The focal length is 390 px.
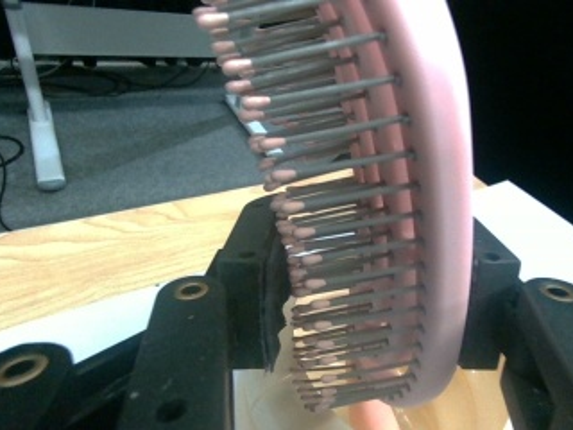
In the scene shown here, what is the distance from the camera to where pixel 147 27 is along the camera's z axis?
138.4 centimetres

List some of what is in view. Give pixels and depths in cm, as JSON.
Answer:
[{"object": "hairbrush", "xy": [437, 180], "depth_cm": 6.4}]

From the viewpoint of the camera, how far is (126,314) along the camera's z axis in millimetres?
229

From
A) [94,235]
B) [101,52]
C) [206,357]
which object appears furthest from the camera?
[101,52]

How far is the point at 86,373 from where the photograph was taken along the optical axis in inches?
2.43

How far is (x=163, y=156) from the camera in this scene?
4.638 feet

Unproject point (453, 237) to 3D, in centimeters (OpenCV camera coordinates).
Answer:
(3.0, 0.4, 6.7)

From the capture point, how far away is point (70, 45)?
1328mm

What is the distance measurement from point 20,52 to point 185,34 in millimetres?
514

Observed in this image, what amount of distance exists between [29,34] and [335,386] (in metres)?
1.54

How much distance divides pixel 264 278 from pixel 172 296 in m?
0.02

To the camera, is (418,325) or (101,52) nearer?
(418,325)

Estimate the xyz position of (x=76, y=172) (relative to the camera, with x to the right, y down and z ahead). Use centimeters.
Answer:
(-65.9, -13.2, 127.1)

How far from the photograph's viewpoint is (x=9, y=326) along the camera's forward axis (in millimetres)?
232

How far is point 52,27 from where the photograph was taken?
1.27m

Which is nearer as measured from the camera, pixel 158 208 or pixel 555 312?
pixel 555 312

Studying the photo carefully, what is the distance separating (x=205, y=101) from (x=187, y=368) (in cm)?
182.9

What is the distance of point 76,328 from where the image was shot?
0.714 ft
